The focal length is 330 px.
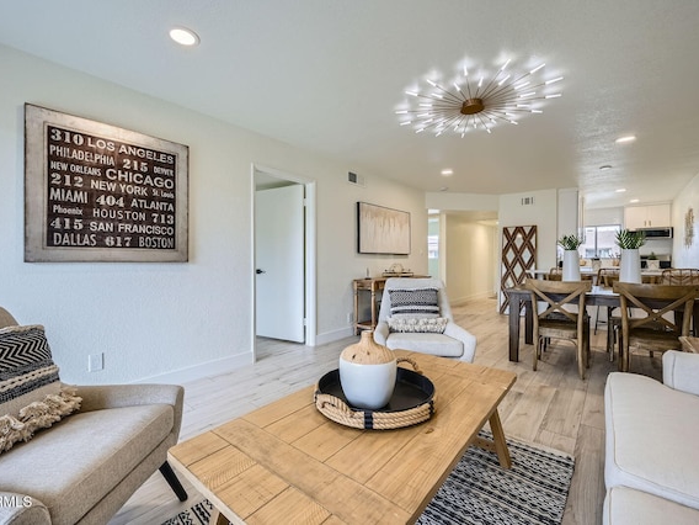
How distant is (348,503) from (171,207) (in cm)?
251

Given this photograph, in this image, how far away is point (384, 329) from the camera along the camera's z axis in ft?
9.06

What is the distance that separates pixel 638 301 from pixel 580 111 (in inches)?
64.5

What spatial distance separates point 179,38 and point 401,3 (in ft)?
4.14

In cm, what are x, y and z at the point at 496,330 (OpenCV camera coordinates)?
(213, 99, 490)

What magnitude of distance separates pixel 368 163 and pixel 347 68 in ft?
7.13

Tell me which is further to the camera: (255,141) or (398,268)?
(398,268)

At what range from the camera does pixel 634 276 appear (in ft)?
10.4

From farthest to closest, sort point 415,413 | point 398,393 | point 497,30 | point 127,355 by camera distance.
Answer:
point 127,355 → point 497,30 → point 398,393 → point 415,413

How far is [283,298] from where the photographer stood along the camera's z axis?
13.6 ft

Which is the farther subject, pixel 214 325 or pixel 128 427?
pixel 214 325

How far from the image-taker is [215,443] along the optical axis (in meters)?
1.01

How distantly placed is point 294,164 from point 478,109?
1940 mm

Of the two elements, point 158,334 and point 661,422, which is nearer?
point 661,422

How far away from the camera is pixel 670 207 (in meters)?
7.72

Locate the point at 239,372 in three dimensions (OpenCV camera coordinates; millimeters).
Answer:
(-1016, 1007, 2989)

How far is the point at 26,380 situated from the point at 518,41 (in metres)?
2.82

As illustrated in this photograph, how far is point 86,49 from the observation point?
1.96 meters

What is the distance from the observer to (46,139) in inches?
78.4

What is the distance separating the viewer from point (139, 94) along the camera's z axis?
2464 mm

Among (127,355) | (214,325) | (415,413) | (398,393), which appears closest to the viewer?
(415,413)

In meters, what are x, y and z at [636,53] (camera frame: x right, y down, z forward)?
(1.74, -1.27, 2.07)

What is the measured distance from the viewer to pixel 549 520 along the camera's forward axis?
1.32m
